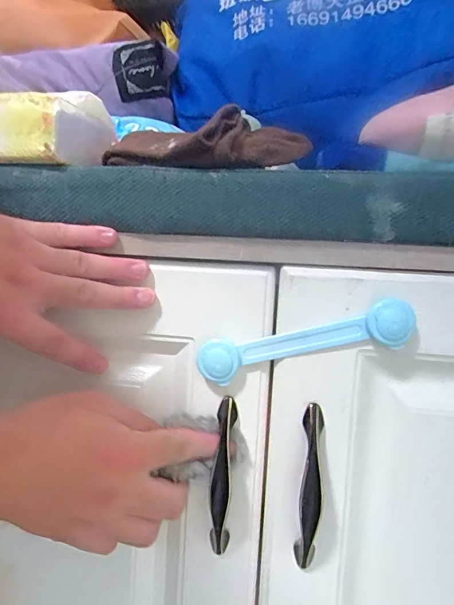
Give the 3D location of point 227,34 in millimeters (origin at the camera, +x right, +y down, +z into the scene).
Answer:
(1, -335, 492)

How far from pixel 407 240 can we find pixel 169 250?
0.175 metres

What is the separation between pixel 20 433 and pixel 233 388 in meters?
0.147

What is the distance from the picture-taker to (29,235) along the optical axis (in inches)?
11.42

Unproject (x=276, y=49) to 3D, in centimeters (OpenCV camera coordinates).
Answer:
(5.8, -30.2, 47.0)

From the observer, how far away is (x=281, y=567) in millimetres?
310

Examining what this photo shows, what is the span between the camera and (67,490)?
0.807 ft

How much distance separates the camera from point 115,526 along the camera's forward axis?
0.887 feet

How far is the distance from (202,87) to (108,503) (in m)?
0.465

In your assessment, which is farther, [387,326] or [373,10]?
[373,10]

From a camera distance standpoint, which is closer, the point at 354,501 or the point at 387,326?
the point at 387,326

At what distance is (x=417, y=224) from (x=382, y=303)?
0.060m

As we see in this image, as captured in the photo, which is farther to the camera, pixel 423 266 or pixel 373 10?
pixel 373 10

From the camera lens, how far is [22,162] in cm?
30.7

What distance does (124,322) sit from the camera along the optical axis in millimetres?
307

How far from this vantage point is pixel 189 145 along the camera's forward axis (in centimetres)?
28.9

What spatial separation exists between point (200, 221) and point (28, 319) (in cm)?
14.2

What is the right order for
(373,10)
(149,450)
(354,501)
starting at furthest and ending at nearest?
(373,10) > (354,501) > (149,450)

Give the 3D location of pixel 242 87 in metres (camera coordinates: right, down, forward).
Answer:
(0.019, -0.257, 0.472)

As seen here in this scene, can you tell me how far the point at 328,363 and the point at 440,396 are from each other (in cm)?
8.4

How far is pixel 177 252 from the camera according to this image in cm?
30.5

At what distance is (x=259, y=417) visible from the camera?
31.0cm

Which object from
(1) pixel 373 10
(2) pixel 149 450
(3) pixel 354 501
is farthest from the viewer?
(1) pixel 373 10
